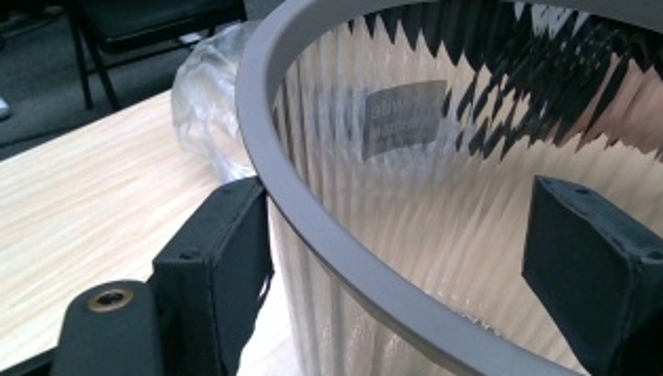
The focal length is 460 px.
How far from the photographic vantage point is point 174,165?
48.5cm

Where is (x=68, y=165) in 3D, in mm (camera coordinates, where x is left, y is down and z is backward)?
(267, -23, -483)

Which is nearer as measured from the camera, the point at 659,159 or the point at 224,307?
the point at 224,307

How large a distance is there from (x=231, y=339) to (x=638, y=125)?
0.717ft

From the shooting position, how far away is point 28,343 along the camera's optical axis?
0.343m

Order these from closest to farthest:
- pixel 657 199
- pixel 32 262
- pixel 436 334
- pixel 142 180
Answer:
pixel 436 334
pixel 657 199
pixel 32 262
pixel 142 180

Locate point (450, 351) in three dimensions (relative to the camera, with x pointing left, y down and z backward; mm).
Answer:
(-17, 24, -65)

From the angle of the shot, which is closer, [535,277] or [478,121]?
[535,277]

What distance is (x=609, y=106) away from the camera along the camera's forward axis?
21.6cm

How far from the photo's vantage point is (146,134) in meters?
0.523

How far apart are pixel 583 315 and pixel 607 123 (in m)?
0.174

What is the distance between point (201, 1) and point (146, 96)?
0.519 metres

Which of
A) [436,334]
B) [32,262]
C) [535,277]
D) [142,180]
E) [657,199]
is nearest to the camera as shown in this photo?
[436,334]

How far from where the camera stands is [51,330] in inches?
13.78

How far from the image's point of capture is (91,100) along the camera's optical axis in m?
1.678

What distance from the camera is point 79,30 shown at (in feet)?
4.158

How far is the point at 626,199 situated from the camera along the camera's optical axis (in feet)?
0.700

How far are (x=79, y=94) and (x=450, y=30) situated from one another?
179.9 centimetres

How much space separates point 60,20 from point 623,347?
2547mm

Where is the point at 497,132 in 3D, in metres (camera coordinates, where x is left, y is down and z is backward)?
(-0.088, -0.030, -0.238)

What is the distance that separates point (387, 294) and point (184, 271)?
31 mm

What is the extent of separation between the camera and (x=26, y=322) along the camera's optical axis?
0.355m

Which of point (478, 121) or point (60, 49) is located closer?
point (478, 121)
